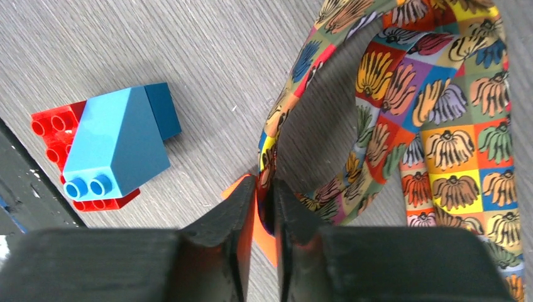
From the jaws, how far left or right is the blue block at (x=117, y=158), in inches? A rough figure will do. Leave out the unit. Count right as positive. -3
